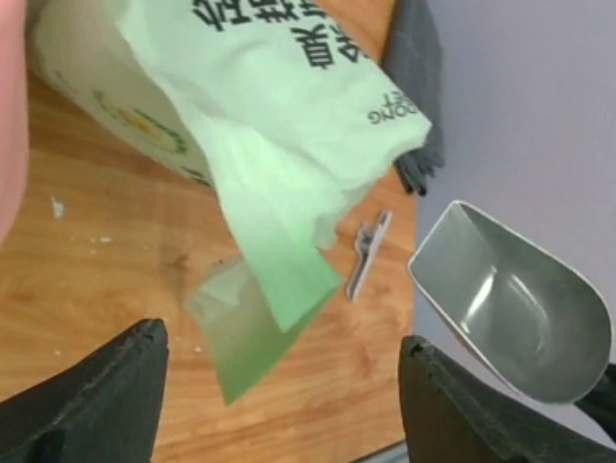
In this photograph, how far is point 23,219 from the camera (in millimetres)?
353

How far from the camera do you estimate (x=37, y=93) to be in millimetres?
364

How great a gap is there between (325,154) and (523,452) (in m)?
0.254

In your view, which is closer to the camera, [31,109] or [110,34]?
[110,34]

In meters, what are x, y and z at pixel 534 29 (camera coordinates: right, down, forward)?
(0.327, -0.290, 0.936)

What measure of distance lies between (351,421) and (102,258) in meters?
0.418

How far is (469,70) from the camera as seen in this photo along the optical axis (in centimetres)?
97.4

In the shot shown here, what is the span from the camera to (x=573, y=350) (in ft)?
1.279

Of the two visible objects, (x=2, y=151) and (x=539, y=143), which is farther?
(x=539, y=143)

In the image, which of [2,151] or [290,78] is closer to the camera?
[2,151]

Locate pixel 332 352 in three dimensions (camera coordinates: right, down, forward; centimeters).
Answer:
(2.6, 13.1, 68.3)

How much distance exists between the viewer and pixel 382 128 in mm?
345

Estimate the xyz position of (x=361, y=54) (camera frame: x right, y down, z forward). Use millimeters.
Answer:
(28, -94, 343)

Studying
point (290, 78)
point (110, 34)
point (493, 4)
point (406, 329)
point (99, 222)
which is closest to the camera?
point (110, 34)

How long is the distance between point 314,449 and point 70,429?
597 millimetres

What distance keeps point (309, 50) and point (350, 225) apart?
0.417m

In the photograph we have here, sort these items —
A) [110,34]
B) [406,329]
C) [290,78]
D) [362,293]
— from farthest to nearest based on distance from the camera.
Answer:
[406,329] → [362,293] → [290,78] → [110,34]

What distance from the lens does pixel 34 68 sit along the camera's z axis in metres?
0.315

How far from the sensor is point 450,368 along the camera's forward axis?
0.116m

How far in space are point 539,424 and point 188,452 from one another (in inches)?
16.71

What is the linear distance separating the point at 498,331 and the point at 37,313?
0.275 metres

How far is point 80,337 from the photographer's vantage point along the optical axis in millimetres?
385

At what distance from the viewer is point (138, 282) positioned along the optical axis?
43.1 centimetres
